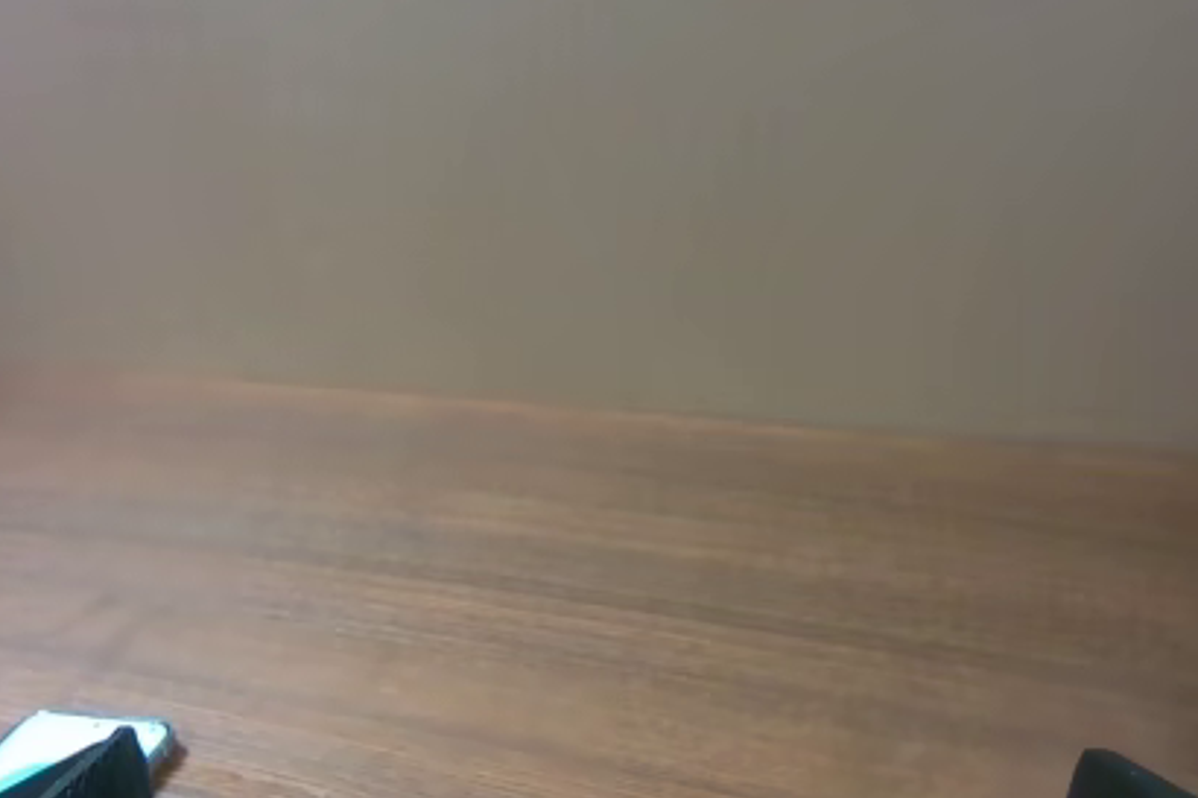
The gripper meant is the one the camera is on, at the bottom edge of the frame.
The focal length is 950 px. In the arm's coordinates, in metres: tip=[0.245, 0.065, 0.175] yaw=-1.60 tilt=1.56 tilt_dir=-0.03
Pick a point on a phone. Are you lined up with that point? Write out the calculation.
Phone: pixel (42, 729)
Going straight down, the gripper lands: below the image
Gap right in the image ≈ -0.237 m
Gap up in the image ≈ 0.219 m
Image right, in the arm's axes = (cos(yaw), sin(yaw)) = (cos(-1.60), sin(-1.60)) = (-0.029, -1.000)
Image up, in the arm's axes = (-sin(yaw), cos(yaw)) = (1.000, -0.029)
Move = gap right × image right + gap up × image up = -0.237 × (-0.029, -1.000) + 0.219 × (1.000, -0.029) = (0.226, 0.231) m
Target = tip + move = (0.245, 0.065) + (0.226, 0.231) = (0.471, 0.296) m
Length of the move = √(0.226² + 0.231²) = 0.323 m
Lined up (within 0.02 m)? 0.323 ≥ 0.02, so no
